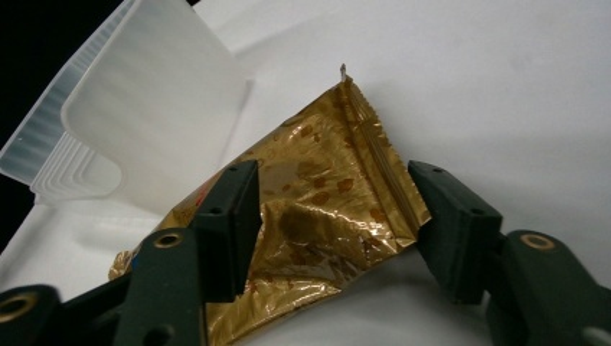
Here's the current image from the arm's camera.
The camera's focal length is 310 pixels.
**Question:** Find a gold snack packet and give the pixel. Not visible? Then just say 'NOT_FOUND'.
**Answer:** (x=324, y=195)

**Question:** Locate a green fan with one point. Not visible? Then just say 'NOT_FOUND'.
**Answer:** NOT_FOUND

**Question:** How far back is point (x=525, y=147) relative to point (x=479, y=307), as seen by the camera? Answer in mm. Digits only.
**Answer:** 26

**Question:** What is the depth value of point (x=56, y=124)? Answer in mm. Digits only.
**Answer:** 311

